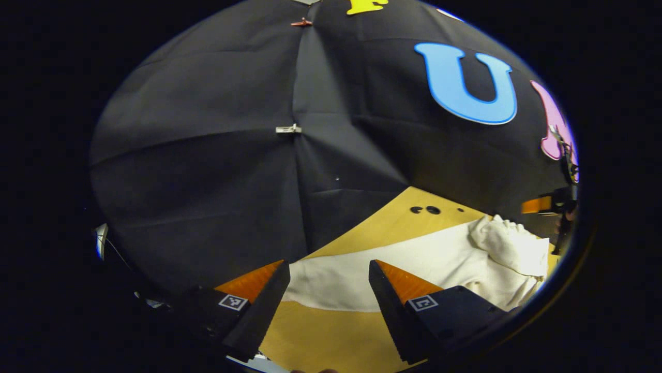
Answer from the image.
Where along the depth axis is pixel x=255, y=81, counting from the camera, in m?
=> 0.447 metres
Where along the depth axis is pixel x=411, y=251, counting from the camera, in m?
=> 0.323 metres
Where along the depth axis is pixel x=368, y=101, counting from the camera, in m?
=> 0.527 metres
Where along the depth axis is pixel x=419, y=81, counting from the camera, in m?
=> 0.355 metres
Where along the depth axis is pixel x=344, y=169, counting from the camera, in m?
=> 0.688 metres
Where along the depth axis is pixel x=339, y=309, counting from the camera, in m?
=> 0.204 metres
